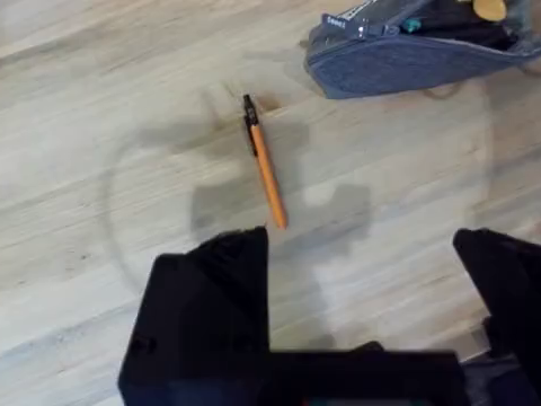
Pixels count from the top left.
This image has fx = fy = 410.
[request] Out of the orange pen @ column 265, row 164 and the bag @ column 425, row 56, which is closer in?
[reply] The bag is the nearer one.
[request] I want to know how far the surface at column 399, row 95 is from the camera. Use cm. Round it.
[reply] Roughly 46 cm from the viewpoint.
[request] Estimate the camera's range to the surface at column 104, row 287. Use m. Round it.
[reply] It's about 0.43 m away.
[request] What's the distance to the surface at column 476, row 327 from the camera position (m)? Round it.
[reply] The depth is 0.49 m.
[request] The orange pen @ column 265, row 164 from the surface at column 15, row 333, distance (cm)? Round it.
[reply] Approximately 32 cm.
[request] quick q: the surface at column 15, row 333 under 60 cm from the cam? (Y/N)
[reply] Y
